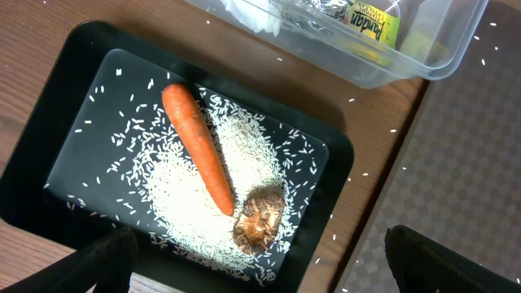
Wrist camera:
In its own camera frame, must the tool tip rise or drop to point straight at the white napkin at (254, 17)?
1. down
2. up
Answer: 2
Is the gripper to the left of the black tray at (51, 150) in the image?
1. Yes
2. No
Answer: 2
How far apart are the fingertips and the carrot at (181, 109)?
1. 6.8 inches
2. 4.4 inches
3. 2.9 inches
Answer: 1
